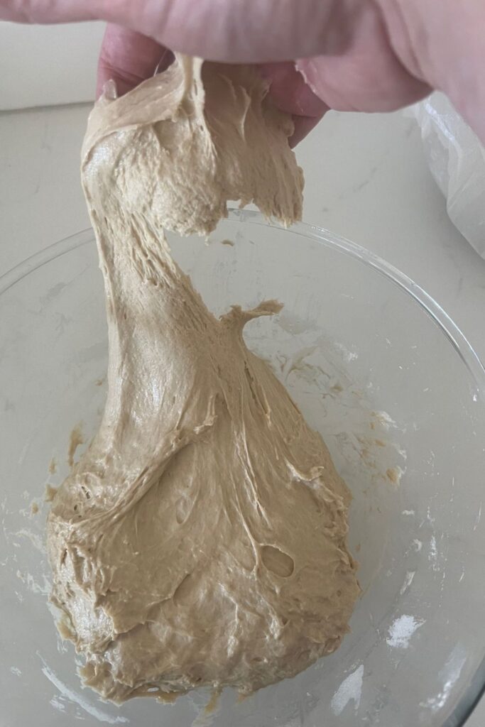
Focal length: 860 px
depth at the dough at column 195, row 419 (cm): 38.0
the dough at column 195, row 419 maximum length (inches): 10.6
